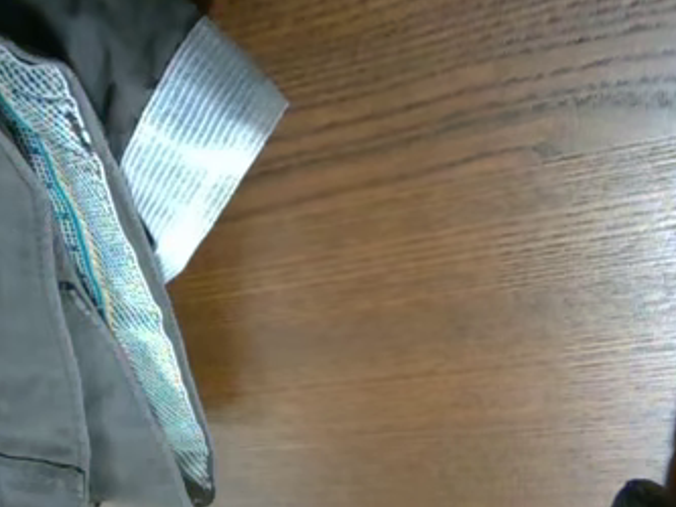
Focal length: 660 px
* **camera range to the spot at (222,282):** 205 millimetres
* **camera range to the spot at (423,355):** 213 millimetres
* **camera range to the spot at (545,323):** 200 millimetres
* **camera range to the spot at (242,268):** 201 millimetres
